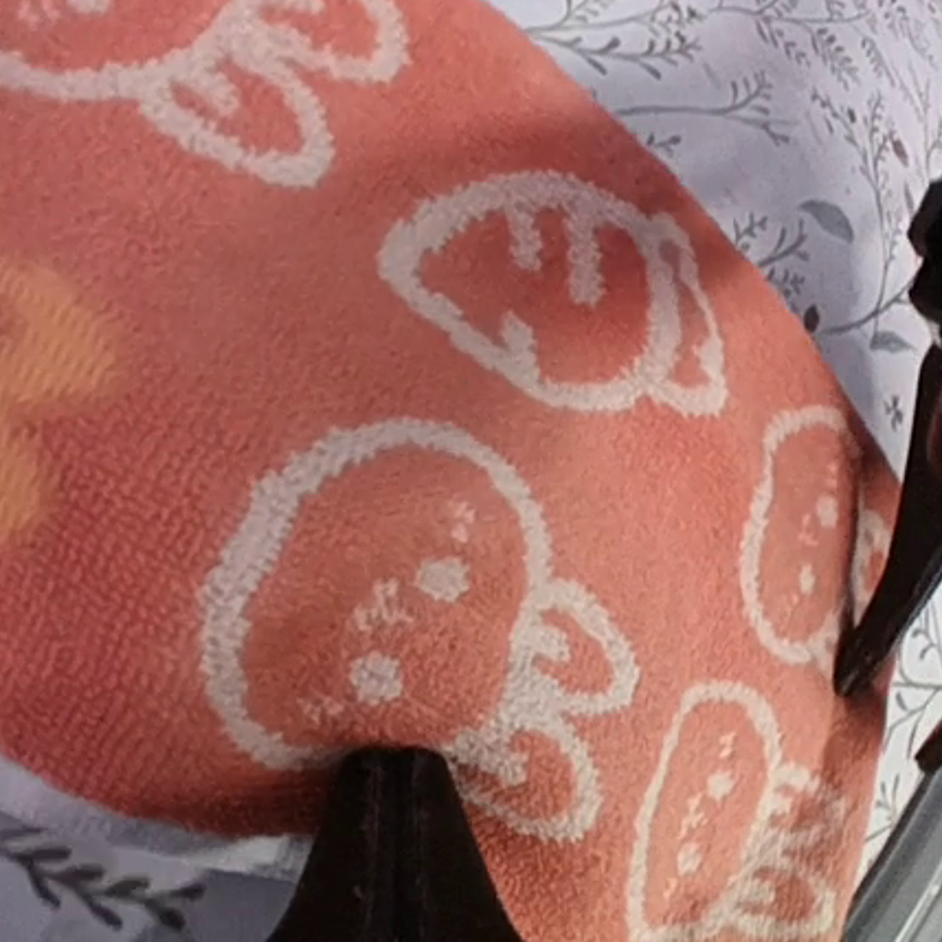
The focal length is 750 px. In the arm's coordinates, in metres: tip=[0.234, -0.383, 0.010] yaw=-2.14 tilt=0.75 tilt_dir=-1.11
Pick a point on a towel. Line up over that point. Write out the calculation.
Towel: pixel (227, 383)
Where the gripper would land: (395, 783)
Offset right in the picture ~ -0.023 m
Offset up in the picture ~ 0.053 m
Picture right, in the arm's axes = (cos(yaw), sin(yaw)) = (cos(-2.14), sin(-2.14)) = (-0.539, -0.842)
Picture up, in the arm's axes = (-sin(yaw), cos(yaw)) = (0.842, -0.539)
Move = offset right * picture right + offset up * picture up = -0.023 * (-0.539, -0.842) + 0.053 * (0.842, -0.539) = (0.057, -0.009) m
Target = tip + move = (0.234, -0.383) + (0.057, -0.009) = (0.291, -0.392) m
Length of the move = sqrt(0.057**2 + (-0.009)**2) = 0.058 m
Lined up before the move (within 0.02 m)? 0.058 >= 0.02, so no
